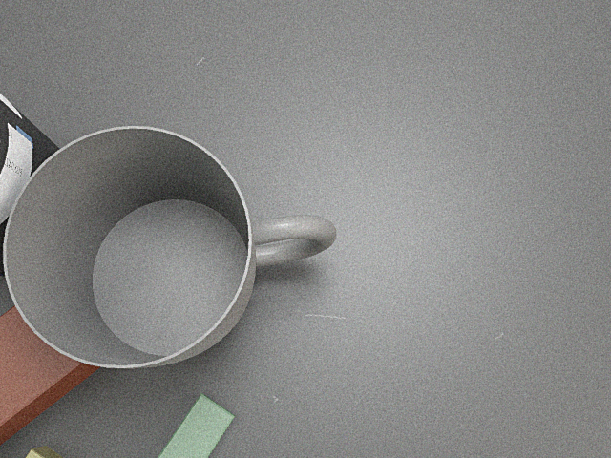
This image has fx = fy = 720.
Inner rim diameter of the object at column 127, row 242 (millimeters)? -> 93 millimeters
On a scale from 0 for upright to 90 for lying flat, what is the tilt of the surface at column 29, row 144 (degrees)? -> 0°
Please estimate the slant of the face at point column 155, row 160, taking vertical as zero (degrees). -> 4°
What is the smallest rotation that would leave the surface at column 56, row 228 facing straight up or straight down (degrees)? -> 86°
